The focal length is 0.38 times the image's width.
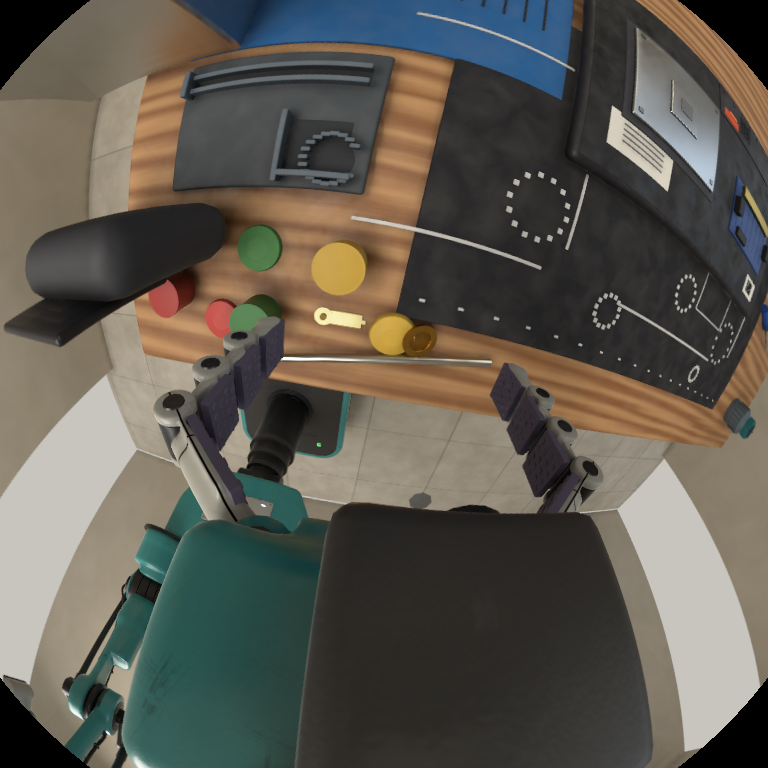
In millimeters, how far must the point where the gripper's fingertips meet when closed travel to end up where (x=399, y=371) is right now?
297

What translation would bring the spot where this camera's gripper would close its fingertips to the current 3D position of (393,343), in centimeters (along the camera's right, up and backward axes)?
(0.8, 4.3, -25.4)

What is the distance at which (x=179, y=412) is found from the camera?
71 mm

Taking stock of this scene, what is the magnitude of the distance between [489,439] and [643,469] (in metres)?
1.833

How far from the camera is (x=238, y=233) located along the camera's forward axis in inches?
12.84

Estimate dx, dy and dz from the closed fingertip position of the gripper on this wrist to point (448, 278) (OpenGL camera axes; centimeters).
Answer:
(7.9, 12.4, -20.7)

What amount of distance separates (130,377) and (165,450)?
0.655 m

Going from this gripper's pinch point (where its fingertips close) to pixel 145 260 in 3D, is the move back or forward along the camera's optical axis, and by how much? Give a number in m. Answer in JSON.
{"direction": "forward", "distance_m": 0.028}

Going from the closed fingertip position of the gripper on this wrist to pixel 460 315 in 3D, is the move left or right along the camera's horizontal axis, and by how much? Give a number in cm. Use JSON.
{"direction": "right", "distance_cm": 10.0}

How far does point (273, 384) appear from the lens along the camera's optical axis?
1.074 m

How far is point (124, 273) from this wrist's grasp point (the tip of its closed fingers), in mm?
233

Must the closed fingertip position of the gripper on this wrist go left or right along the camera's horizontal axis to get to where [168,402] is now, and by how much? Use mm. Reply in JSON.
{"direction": "left", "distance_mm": 71}

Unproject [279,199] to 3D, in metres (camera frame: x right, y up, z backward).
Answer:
(-0.133, 0.235, -0.304)

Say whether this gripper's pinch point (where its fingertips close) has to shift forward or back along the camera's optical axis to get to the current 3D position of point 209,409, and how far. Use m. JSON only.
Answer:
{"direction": "back", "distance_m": 0.070}

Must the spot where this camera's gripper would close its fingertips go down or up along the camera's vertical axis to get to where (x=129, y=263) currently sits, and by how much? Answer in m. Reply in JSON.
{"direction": "up", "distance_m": 0.086}

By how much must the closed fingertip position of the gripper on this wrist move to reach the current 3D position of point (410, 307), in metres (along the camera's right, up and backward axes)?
(0.030, 0.089, -0.232)

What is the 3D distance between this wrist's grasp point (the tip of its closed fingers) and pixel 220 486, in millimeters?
107

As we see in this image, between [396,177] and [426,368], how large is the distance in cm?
27.6

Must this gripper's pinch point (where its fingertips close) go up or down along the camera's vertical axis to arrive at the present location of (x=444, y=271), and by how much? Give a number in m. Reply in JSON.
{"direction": "up", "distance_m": 0.132}

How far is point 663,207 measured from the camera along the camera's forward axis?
229 mm
